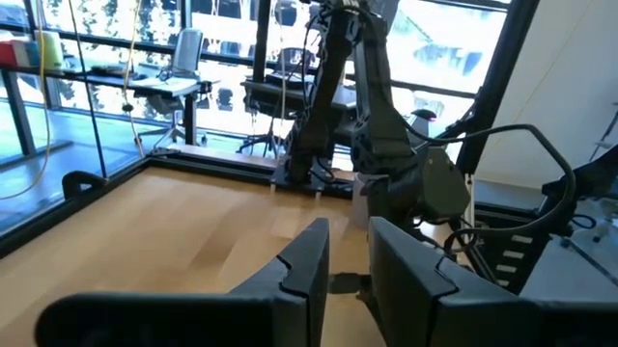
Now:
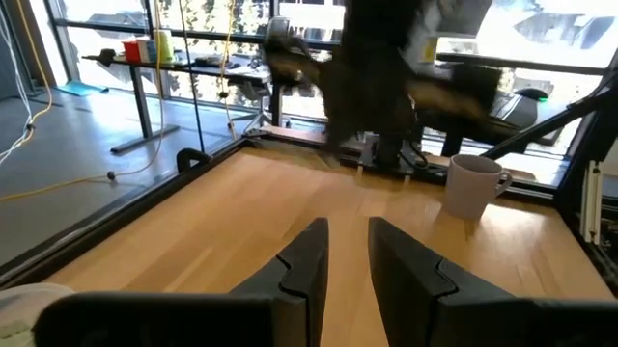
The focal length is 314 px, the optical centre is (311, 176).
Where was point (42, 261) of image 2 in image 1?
out of view
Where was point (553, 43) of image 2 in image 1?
[442, 70]
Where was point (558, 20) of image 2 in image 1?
[444, 51]
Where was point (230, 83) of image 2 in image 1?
[136, 94]
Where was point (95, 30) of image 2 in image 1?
out of view
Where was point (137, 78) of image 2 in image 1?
[12, 84]
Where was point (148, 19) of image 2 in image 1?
[28, 16]
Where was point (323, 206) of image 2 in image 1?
[235, 227]
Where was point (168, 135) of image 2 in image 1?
[57, 152]
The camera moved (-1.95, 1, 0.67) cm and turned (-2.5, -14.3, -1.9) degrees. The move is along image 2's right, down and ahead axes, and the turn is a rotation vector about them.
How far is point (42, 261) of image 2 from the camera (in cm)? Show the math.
Same point in image 1: out of view, so can't triangulate
Estimated depth ≈ 39.7 cm
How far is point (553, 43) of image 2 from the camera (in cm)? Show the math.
Same point in image 1: (442, 70)
Lens distortion: small
Without the rotation = (442, 70) rotated by (2.5, 14.3, 1.9) degrees = (555, 43)
Shift in x = 555 − 553 = 2 px, too small to triangulate
Estimated depth ≈ 283.7 cm
